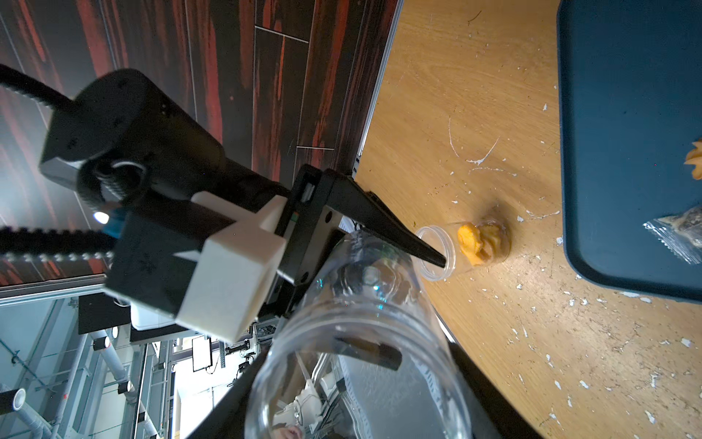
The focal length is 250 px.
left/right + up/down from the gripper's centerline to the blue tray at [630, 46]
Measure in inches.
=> 10.1 right, 4.7 up
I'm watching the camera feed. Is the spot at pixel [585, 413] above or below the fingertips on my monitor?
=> below
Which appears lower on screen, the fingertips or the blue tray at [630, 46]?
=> the fingertips
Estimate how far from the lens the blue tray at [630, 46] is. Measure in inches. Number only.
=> 9.1
